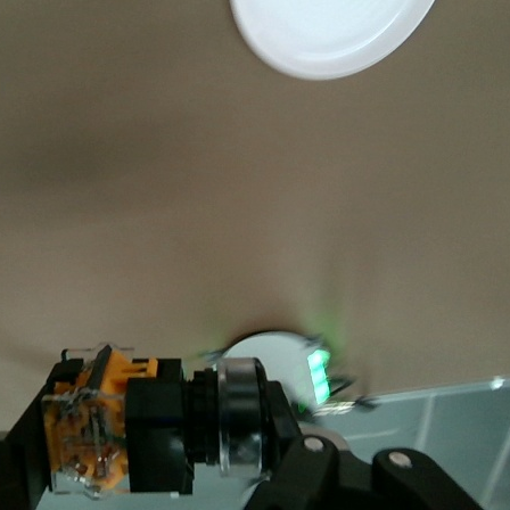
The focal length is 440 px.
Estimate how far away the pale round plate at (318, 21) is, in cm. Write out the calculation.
True span ≈ 16.8 cm
Opposite edges: (236, 21), (420, 21)
Apparent span = 420 − 236 = 184 px
Distance = focal length × true span ÷ apparent span = 440 × 16.8 ÷ 184 = 40.2 cm
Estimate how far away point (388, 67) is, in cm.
43.7
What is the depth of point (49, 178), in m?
0.514
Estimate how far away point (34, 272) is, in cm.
60.4
